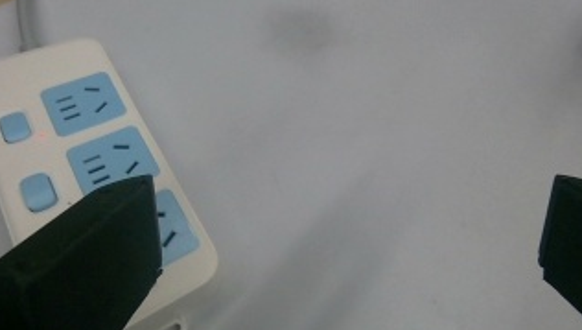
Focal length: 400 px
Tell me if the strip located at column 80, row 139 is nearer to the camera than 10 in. yep
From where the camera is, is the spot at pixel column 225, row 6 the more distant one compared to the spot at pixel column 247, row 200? yep
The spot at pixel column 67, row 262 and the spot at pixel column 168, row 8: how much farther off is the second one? 9.3 in
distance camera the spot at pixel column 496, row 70 11.9 in
